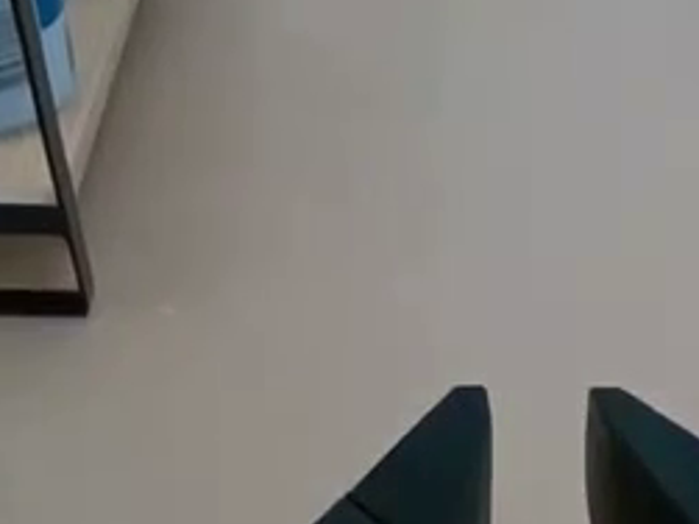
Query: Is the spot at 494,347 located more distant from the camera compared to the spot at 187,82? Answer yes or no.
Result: no
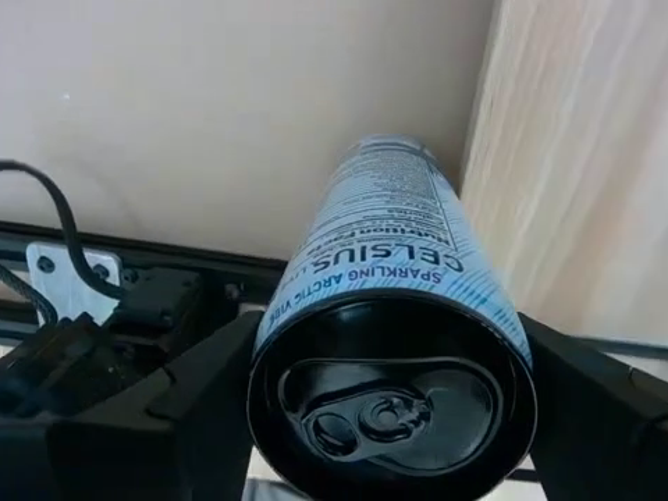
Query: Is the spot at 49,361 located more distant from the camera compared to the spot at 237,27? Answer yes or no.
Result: no
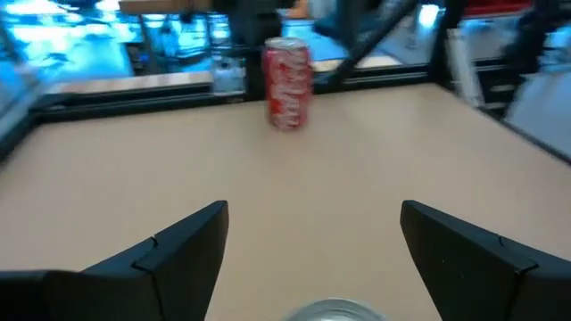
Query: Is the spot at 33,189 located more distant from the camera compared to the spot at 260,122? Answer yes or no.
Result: no
